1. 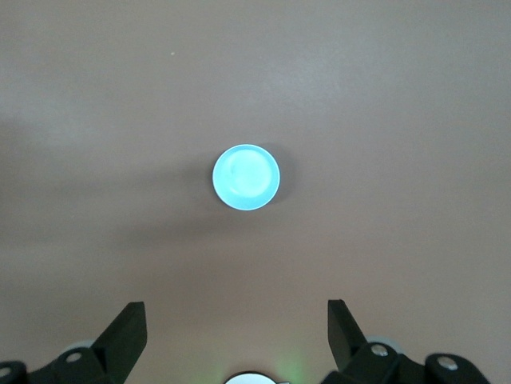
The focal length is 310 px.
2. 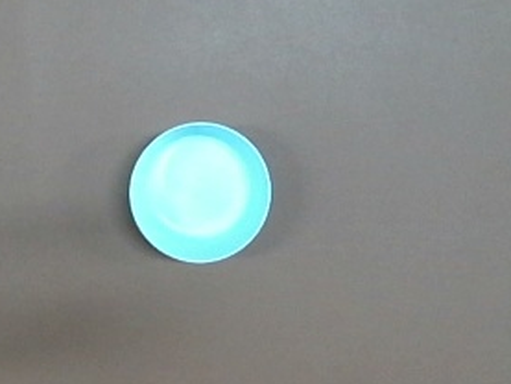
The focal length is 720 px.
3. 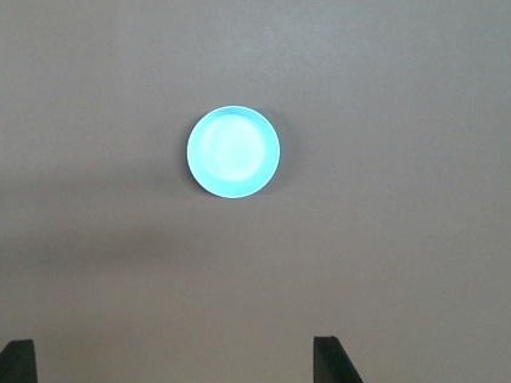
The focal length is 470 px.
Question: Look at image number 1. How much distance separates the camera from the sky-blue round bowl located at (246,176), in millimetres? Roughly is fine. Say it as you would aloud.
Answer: Five hundred eighty-one millimetres

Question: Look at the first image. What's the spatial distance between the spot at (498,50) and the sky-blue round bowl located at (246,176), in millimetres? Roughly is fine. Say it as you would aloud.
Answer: Four hundred ninety-one millimetres

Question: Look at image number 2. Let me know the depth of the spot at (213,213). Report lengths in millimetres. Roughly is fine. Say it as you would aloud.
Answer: Six hundred thirty-four millimetres

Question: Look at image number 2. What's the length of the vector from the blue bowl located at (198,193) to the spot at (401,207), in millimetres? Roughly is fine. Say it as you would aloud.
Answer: One hundred eighty-five millimetres

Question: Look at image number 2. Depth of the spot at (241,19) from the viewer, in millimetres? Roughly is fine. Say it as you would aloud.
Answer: Six hundred twenty-six millimetres

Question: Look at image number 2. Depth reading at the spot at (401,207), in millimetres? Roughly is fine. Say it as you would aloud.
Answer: Six hundred sixty-seven millimetres

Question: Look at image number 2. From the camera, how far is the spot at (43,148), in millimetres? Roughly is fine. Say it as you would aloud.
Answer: Six hundred twenty-one millimetres

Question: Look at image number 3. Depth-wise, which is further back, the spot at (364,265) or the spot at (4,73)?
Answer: The spot at (364,265)

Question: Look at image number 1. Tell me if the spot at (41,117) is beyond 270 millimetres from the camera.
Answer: Yes

